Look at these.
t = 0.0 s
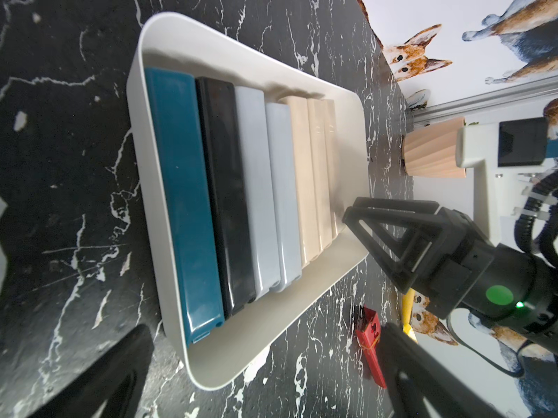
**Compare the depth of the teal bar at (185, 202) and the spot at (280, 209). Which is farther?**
The spot at (280, 209) is farther.

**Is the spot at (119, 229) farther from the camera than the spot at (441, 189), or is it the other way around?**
The more distant is the spot at (441, 189).

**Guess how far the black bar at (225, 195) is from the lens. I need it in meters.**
Depth: 0.134 m.

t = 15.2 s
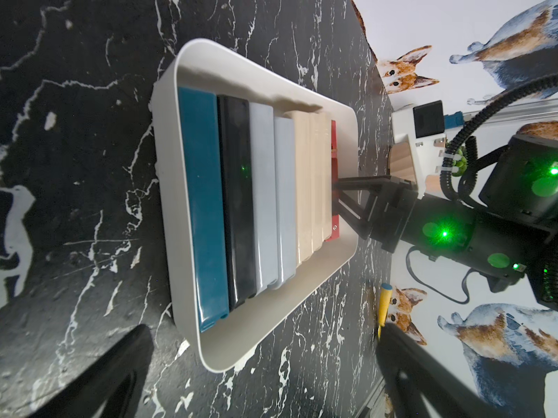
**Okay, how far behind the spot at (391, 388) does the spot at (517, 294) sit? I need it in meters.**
Roughly 0.506 m farther from the camera.

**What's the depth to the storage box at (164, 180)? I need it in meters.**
Around 0.136 m.

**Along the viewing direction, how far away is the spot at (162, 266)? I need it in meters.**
That's 0.152 m.

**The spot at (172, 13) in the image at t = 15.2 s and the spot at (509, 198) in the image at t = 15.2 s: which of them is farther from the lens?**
That would be the spot at (509, 198) in the image at t = 15.2 s.

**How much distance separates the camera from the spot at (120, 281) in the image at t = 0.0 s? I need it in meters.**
Approximately 0.126 m.

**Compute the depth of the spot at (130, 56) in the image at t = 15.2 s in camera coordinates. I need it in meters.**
Around 0.129 m.

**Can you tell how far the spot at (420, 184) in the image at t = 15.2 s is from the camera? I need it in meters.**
About 0.255 m.

